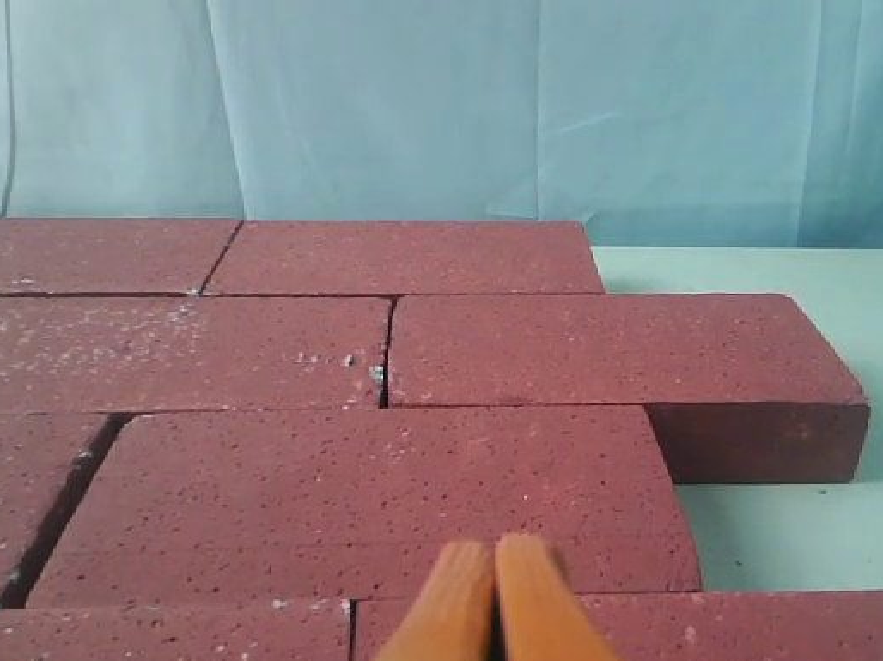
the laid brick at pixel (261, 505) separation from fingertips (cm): 23.7
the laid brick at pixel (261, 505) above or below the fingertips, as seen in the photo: above
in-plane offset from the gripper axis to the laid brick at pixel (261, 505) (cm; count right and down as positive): -9.3, 9.4
